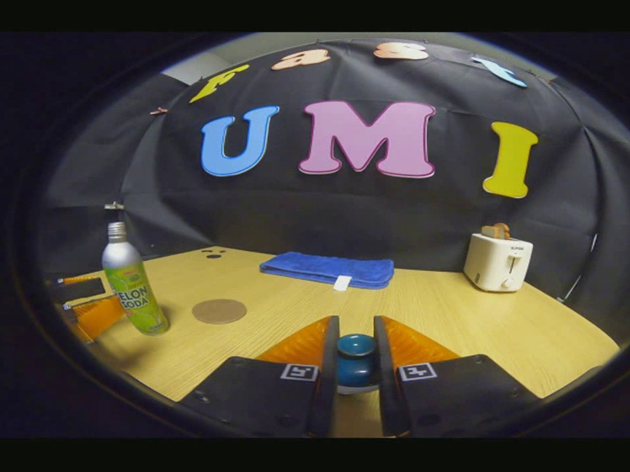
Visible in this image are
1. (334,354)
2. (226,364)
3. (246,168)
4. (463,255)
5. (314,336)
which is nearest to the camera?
(226,364)

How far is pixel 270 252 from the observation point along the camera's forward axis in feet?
2.356

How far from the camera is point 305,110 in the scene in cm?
48.7

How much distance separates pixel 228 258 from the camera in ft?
2.095

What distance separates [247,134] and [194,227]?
429 mm

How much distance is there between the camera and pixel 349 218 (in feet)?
1.909

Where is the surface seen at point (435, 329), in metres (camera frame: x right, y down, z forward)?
(0.189, 0.173, 0.249)

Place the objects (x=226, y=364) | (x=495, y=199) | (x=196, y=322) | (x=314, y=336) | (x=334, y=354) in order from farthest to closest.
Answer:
(x=495, y=199), (x=196, y=322), (x=314, y=336), (x=334, y=354), (x=226, y=364)

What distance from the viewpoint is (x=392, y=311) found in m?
0.328

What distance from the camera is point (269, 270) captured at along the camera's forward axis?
0.531 m

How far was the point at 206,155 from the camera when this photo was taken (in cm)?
55.8

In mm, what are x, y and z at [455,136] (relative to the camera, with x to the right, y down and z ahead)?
(368, -339, 383)

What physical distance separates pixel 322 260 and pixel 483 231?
0.511m

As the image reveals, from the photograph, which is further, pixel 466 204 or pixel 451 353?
pixel 466 204

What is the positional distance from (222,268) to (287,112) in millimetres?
573

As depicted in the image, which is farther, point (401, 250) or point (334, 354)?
point (401, 250)

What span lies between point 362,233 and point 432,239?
0.699ft

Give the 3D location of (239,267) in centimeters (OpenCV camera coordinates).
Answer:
(-22.9, 9.9, 55.7)

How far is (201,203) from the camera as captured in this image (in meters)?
0.648

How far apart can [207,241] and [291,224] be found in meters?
0.376

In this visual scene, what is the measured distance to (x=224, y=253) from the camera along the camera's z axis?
698 millimetres

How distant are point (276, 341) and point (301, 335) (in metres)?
0.167

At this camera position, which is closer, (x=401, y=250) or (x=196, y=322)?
(x=196, y=322)
